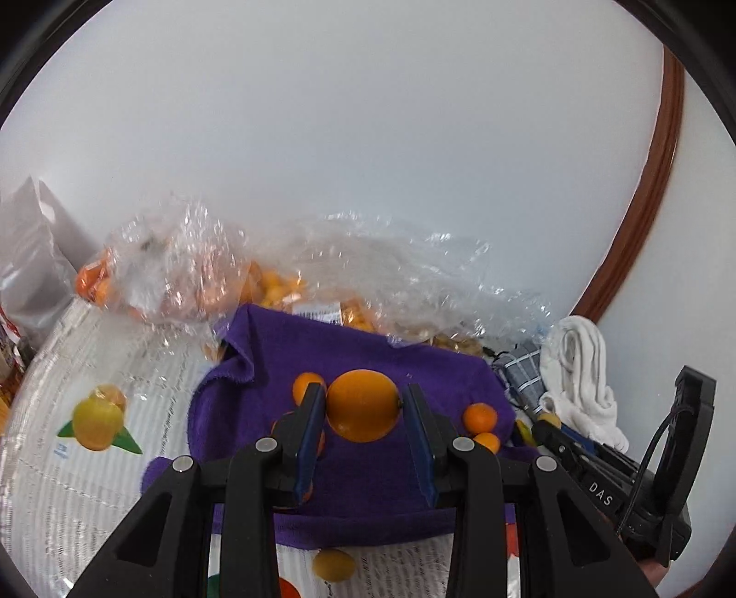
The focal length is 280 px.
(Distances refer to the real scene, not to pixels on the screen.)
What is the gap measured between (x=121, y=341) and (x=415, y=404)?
28.5 centimetres

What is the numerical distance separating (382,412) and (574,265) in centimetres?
62.3

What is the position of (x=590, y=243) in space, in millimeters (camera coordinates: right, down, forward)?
(513, -171, 468)

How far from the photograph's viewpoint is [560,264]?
1.597 feet

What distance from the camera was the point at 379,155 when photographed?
0.320 meters

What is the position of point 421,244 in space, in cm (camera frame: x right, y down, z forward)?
(7.5, -9.7, 35.1)

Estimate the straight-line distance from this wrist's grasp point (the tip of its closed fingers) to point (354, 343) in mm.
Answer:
186

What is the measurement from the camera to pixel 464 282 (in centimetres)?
37.7

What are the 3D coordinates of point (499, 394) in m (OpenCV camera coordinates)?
(0.178, 0.098, 0.332)

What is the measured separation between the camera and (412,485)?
222 mm

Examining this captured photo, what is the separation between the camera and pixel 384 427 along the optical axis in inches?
4.70

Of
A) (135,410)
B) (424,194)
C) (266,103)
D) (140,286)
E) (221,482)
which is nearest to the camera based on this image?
(221,482)

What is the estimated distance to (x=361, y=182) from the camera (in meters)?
0.340

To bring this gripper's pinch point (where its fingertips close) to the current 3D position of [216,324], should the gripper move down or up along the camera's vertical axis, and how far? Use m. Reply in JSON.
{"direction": "up", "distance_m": 0.030}

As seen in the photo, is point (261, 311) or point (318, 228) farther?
point (318, 228)

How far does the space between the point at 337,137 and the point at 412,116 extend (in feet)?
0.338

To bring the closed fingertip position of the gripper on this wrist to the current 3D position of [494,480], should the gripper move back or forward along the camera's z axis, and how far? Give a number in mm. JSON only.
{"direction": "back", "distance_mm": 71}

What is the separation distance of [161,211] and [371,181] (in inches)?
10.36

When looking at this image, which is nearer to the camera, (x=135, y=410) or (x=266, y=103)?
(x=135, y=410)

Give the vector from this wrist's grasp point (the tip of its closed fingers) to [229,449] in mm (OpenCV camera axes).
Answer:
(-101, 63, 50)

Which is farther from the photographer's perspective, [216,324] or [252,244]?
[252,244]

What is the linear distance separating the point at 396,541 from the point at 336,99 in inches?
17.97

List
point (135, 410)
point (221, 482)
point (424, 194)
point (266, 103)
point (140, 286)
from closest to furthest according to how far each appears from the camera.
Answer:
1. point (221, 482)
2. point (135, 410)
3. point (140, 286)
4. point (266, 103)
5. point (424, 194)

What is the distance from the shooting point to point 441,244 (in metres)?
0.350

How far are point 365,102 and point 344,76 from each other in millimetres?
45

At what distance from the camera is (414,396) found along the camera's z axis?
0.344 ft

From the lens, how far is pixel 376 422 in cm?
11.8
